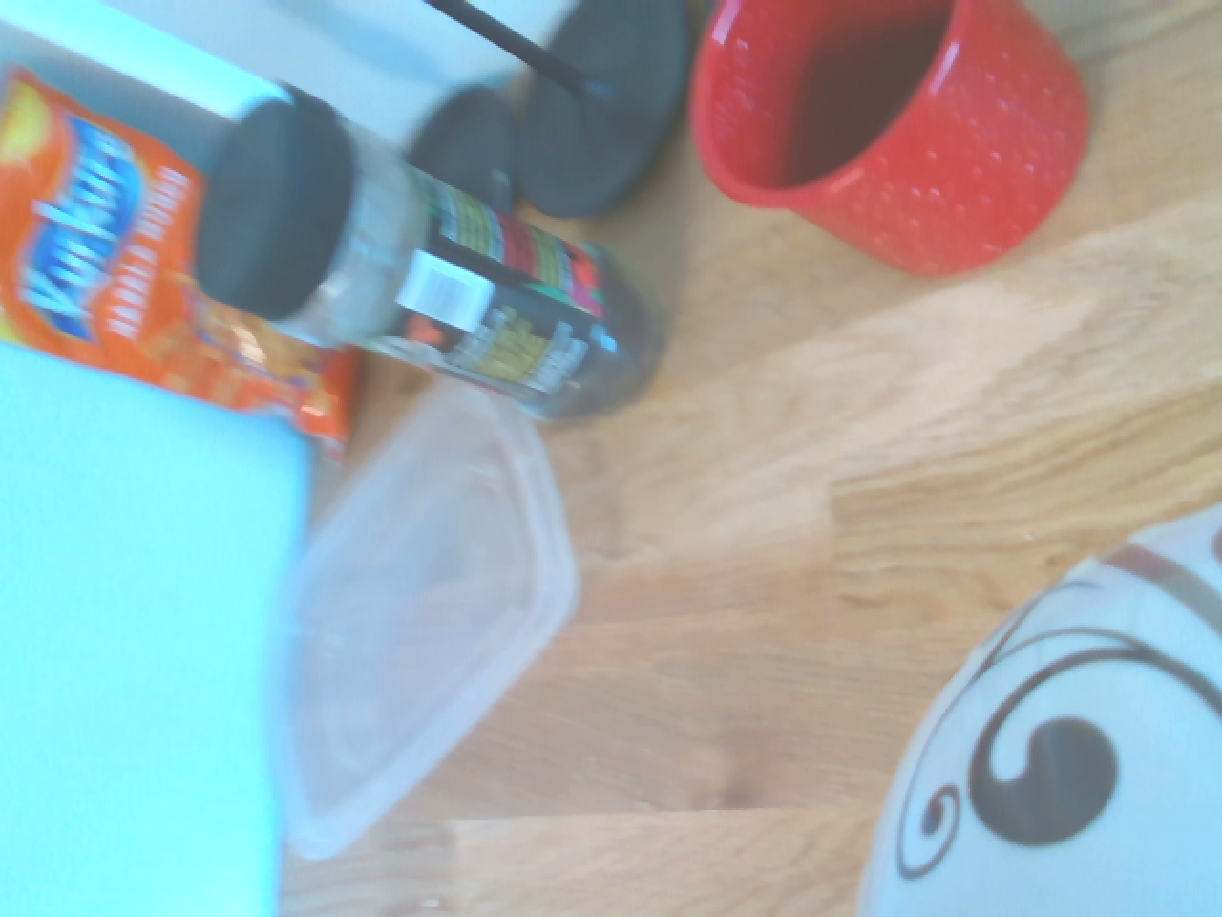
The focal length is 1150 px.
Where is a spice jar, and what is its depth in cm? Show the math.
Pixel: (421, 268)
Endpoints: (211, 172), (641, 387)
Apparent size = √((641 - 211)² + (387 - 172)²) = 481 px
Real size ≈ 17.1 cm
Distance from the camera = focal length · real size / apparent size = 1150 · 17.1 / 481 = 40.9 cm
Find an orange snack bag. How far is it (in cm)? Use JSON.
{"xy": [151, 287], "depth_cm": 59.0}
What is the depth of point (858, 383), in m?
0.379
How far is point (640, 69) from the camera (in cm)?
48.3
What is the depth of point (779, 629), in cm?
38.0
